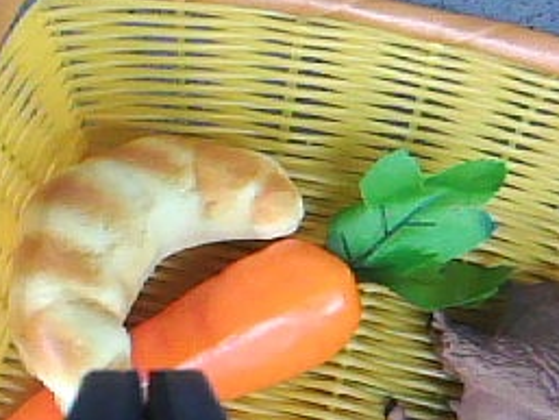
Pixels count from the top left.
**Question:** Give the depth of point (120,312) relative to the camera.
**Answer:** The camera is 32.5 centimeters from point (120,312).

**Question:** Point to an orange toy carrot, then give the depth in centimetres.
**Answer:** (242,316), 34.3 centimeters

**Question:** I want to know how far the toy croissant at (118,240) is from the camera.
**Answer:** About 32.8 centimeters.

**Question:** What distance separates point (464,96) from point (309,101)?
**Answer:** 5.2 centimeters or so.

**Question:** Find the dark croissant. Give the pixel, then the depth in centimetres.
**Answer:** The camera can't see the dark croissant from here.

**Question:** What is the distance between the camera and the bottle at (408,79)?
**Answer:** I'd need a view that shows the bottle, and this one doesn't.

